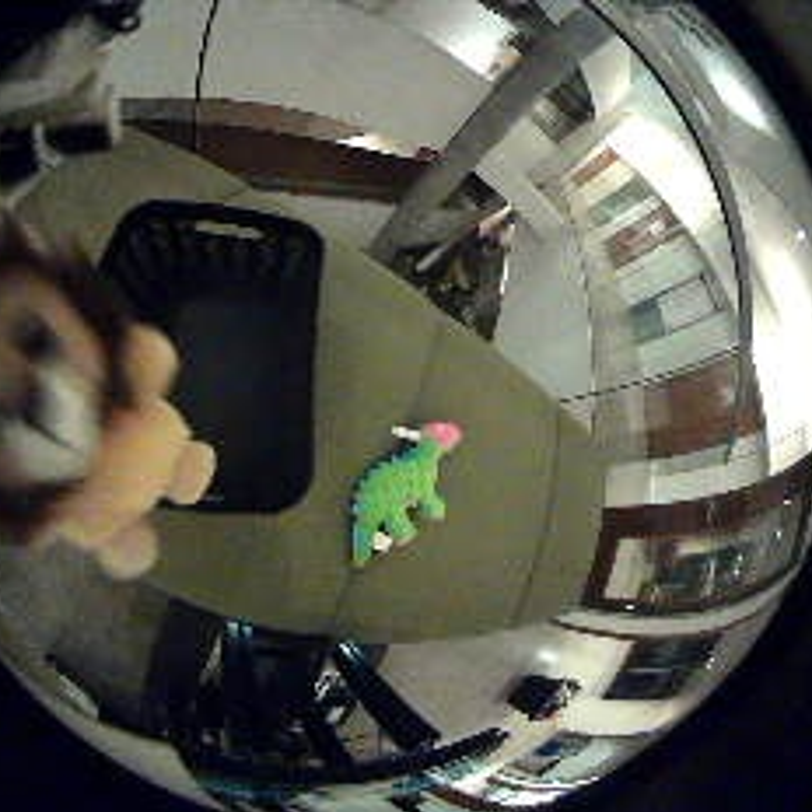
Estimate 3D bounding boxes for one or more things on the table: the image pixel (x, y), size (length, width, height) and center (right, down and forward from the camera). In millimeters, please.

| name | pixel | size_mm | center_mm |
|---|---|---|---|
| green dinosaur toy | [400, 484] | [283, 145, 65] | [-5, 147, 464] |

